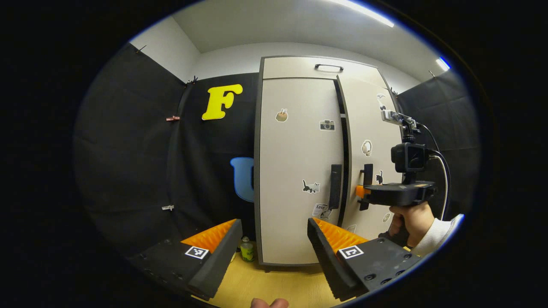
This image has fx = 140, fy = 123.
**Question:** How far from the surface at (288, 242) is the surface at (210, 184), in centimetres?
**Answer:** Approximately 63.9 centimeters.

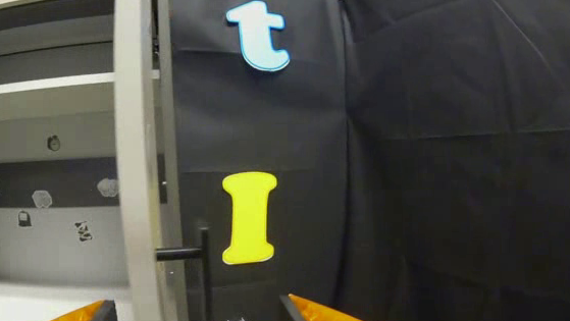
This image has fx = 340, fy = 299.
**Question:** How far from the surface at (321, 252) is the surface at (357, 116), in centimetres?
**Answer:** Approximately 51.6 centimeters.

